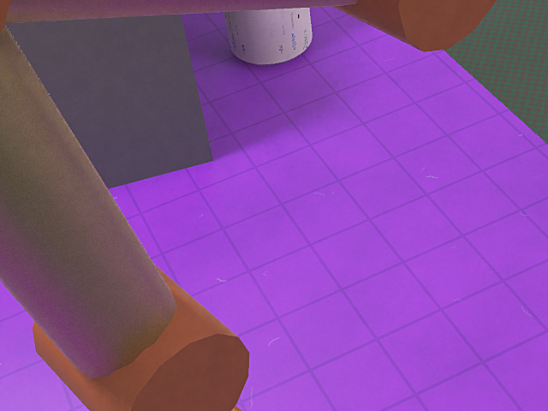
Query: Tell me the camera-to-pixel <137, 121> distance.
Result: The depth is 80.2 cm.
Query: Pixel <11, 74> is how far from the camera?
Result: Depth: 34.3 cm.
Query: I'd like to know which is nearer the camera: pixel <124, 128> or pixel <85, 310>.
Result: That's pixel <85, 310>.
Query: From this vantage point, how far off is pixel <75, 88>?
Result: I'd estimate 76.4 cm.
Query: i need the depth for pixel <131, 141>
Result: Its depth is about 81.5 cm.
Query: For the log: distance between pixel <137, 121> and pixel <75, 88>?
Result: Roughly 6.3 cm.
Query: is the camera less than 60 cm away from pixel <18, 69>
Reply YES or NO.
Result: YES
